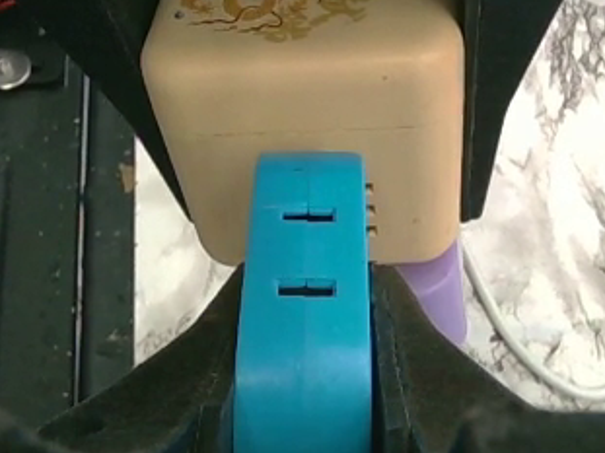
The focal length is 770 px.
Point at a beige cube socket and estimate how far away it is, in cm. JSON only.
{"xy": [304, 35], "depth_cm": 12.9}
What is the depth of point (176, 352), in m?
0.098
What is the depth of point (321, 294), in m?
0.099
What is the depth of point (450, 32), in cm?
12.9
